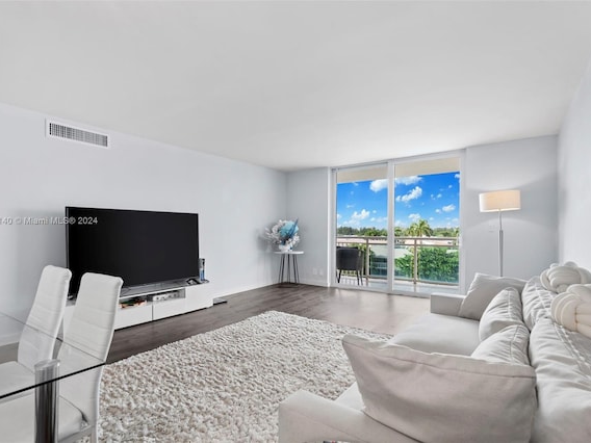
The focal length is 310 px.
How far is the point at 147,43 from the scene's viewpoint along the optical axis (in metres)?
2.17

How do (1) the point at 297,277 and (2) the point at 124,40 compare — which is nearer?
(2) the point at 124,40

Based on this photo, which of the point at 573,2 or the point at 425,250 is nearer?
the point at 573,2

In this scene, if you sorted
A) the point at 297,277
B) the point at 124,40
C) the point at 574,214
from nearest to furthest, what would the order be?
the point at 124,40 → the point at 574,214 → the point at 297,277

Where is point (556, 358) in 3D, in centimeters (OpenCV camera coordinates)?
(85, 45, 102)

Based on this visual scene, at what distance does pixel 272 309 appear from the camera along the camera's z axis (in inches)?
182

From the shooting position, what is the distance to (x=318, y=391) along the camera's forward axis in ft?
7.44

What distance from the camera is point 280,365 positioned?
2.71 meters

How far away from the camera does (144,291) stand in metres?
4.21

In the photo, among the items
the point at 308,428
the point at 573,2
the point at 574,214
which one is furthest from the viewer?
the point at 574,214

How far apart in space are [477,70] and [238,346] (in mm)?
3265

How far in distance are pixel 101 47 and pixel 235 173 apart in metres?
3.68

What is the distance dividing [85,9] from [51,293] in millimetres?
1696

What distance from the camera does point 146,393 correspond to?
225 cm

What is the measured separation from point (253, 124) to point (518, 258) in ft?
13.8

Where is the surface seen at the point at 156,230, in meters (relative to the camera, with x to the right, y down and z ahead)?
(-1.94, 0.12, 4.36)

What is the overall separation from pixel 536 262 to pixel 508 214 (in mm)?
761

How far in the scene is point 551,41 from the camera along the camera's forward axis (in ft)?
7.02

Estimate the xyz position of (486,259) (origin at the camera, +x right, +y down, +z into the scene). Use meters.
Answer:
(2.93, 0.58, 4.78)

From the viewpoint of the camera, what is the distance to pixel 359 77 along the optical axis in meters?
2.64

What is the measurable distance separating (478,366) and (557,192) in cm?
472

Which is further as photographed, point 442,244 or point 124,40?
point 442,244

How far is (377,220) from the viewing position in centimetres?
612
